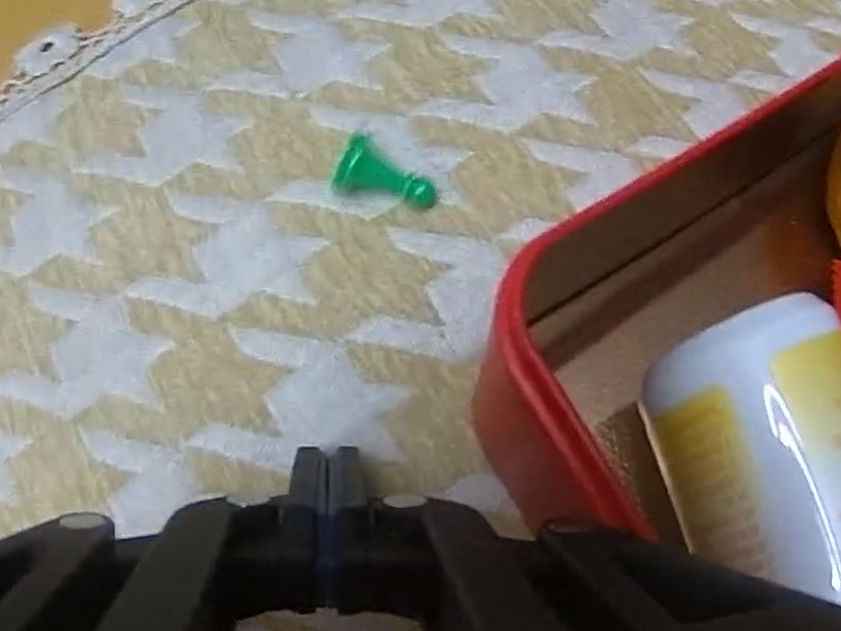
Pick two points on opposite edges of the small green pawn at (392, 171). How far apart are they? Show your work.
Actual span ≈ 2.4 cm
Edge pixels: (338, 161), (427, 178)
Span in the image = √((427 - 338)² + (178 - 161)²) = 91 px
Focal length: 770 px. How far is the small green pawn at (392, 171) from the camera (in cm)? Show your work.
Depth = focal length · actual span / span in the image = 770 · 2.4 / 91 = 20.3 cm
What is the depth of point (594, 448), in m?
0.105
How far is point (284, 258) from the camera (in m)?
0.191
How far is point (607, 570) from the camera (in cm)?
7.7
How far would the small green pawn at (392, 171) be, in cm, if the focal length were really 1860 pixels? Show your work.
Depth = focal length · actual span / span in the image = 1860 · 2.4 / 91 = 49.1 cm
